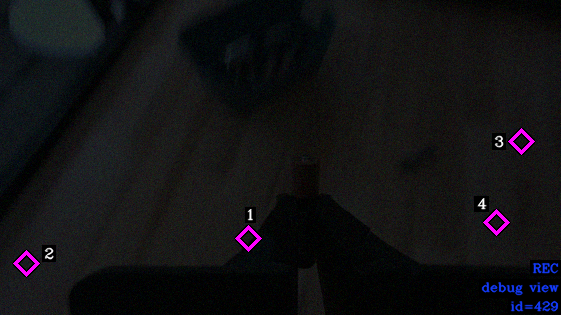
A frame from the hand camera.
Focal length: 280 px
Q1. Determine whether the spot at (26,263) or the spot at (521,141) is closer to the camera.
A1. spot at (26,263)

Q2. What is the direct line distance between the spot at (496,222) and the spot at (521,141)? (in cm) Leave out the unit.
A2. 10.0

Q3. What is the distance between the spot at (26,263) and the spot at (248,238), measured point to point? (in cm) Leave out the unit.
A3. 19.0

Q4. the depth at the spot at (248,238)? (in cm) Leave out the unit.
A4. 24.9

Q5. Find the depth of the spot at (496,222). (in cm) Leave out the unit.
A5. 25.2

